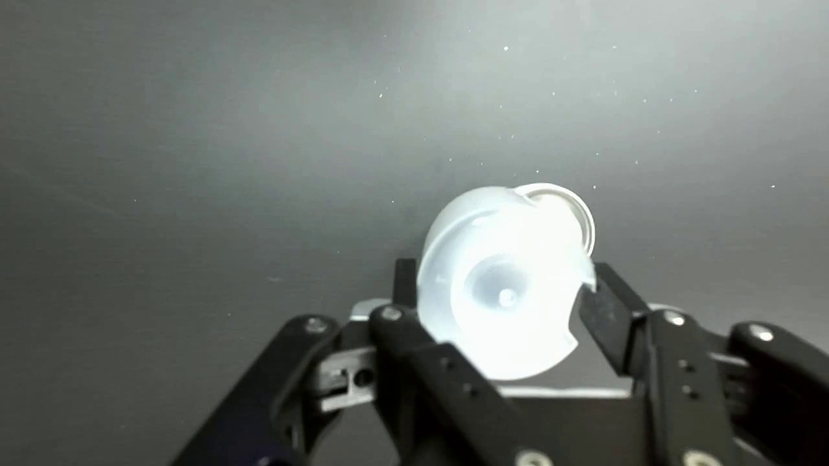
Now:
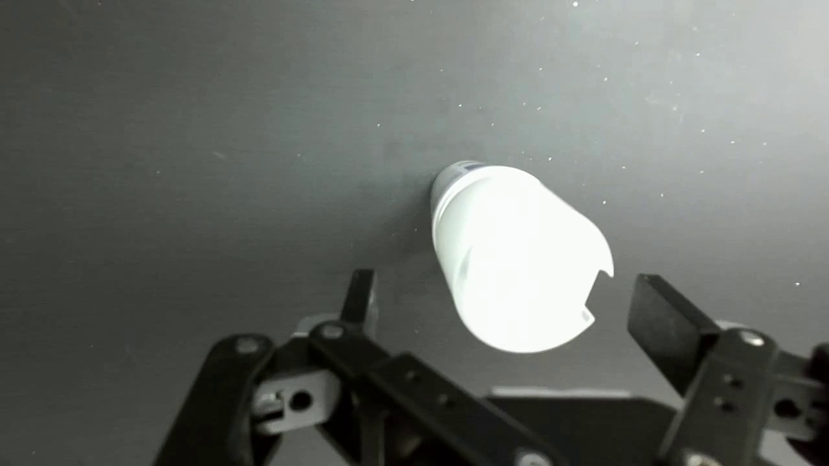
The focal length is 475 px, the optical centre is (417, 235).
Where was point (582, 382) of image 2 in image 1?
hidden
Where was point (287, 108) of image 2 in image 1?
[314, 217]
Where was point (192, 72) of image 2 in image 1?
[227, 220]
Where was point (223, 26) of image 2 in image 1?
[240, 174]
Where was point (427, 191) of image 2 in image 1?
hidden
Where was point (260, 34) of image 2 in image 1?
[272, 168]
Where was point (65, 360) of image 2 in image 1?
out of view
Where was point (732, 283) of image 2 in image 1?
[723, 208]
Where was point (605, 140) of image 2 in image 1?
[574, 139]
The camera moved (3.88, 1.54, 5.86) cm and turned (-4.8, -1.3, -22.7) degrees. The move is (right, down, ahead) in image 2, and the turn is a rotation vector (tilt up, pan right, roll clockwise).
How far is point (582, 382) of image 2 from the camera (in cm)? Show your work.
Match in image 1: hidden, so can't triangulate
Estimated depth ≈ 41.1 cm
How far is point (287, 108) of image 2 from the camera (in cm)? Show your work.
Match in image 1: (314, 217)
Lens distortion: small
Corrected for the turn = (314, 217) rotated by (4.8, 1.3, 22.7) degrees = (347, 142)
Disparity in x = 347 − 287 = 60 px
Pixels from centre = 347 − 417 = -70 px
Depth = (focal length × move right − pixels from centre × move ahead) ÷ disparity = (475 × 3.88 − (-70) × 5.86) ÷ 60 = (1843 − (-410.2)) ÷ 60 = 2253.2 ÷ 60 = 37.6 cm
